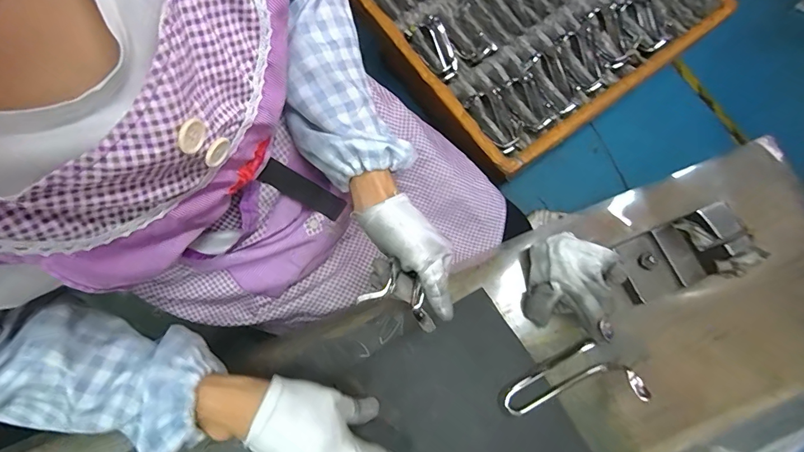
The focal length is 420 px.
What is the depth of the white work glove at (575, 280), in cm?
40.0
